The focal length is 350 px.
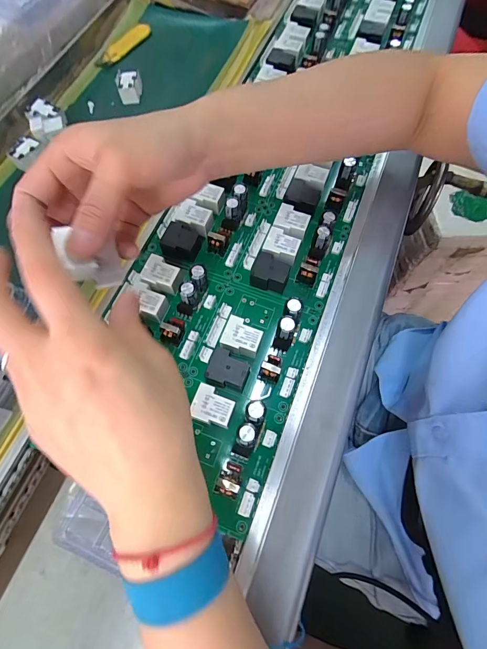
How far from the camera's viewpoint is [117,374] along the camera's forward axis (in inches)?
6.01

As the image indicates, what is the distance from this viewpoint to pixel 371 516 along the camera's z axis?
0.38 metres

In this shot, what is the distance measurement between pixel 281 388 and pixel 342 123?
0.21m

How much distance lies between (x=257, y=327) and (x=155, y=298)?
93 mm

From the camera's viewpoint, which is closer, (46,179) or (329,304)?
(46,179)

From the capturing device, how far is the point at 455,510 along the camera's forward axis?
231mm

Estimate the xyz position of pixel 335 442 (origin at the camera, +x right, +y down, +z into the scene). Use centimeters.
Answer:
(7.0, 9.0, 26.2)

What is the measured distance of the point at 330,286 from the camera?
318mm

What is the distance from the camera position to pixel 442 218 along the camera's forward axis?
66.9cm

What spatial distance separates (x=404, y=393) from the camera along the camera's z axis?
401 millimetres

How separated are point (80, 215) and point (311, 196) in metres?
0.23

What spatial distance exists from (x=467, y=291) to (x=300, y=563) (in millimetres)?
843

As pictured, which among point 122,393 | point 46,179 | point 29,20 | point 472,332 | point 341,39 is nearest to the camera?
point 122,393

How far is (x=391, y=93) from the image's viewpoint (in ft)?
0.86

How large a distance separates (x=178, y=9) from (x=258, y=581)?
663 millimetres

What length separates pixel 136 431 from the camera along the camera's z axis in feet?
0.50

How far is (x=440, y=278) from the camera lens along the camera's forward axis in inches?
31.68

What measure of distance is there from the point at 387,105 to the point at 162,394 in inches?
10.51

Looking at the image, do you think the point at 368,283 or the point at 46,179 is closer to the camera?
the point at 46,179

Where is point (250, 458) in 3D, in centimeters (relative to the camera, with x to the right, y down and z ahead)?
(0.6, 10.5, 26.9)

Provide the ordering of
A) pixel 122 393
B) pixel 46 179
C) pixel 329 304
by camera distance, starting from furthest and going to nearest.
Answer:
pixel 329 304 > pixel 46 179 > pixel 122 393

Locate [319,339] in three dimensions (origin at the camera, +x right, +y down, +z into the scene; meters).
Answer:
(0.065, 0.013, 0.298)

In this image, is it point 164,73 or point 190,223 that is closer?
point 190,223
